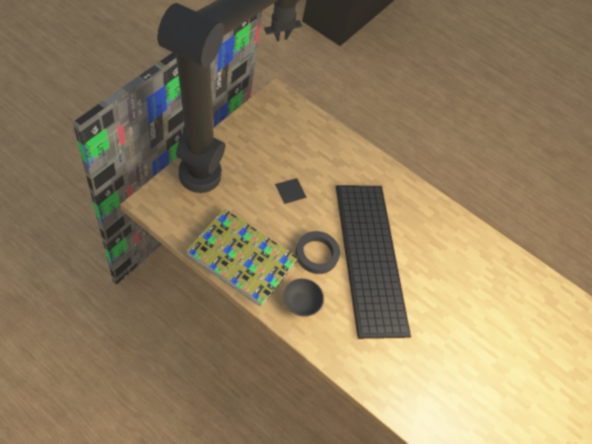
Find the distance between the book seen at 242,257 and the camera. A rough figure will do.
approximately 5 feet
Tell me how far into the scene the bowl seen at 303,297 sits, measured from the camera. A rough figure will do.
approximately 5 feet
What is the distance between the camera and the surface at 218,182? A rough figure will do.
approximately 5 feet
